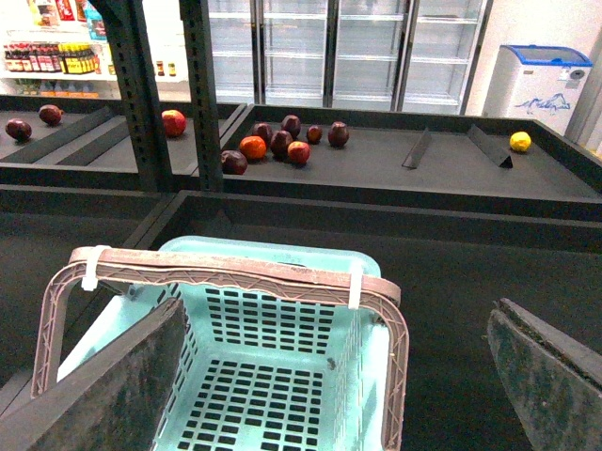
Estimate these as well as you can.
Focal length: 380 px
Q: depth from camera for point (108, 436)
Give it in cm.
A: 7 cm.
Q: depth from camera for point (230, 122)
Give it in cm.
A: 143 cm.
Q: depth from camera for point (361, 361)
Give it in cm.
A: 40 cm.
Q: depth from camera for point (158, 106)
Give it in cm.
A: 87 cm.
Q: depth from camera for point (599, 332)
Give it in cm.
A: 64 cm.
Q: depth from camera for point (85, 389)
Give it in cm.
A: 7 cm.
